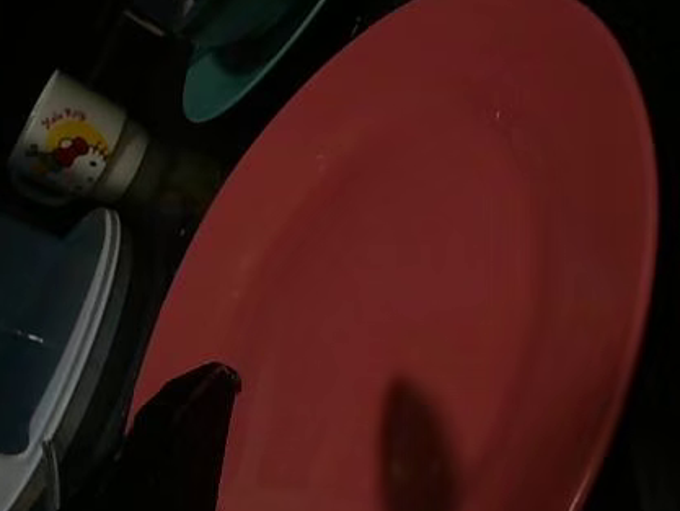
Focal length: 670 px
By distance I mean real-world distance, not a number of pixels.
distance from the point at (299,435) to the point at (561,286) is roughly 10 cm
The image puts the point at (527,213) at a depth of 15 cm.
The range from the camera to the point at (455,159) is 19 cm.
Of the point at (354,231) and the point at (561,286), the shallower in depth is the point at (561,286).
The range offset of the point at (110,206) beyond the point at (374,493) is 37 cm.
Looking through the camera, the point at (299,435) is about 20 cm away.
